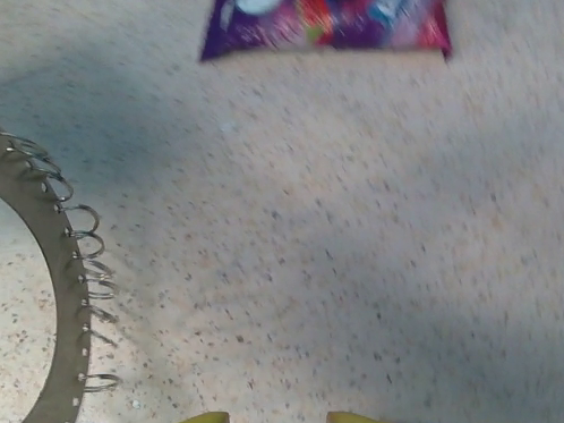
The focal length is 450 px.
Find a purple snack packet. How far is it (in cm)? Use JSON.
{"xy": [248, 20], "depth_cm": 28.8}
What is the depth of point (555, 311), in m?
0.224
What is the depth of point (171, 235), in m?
0.259
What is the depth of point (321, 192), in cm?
26.0
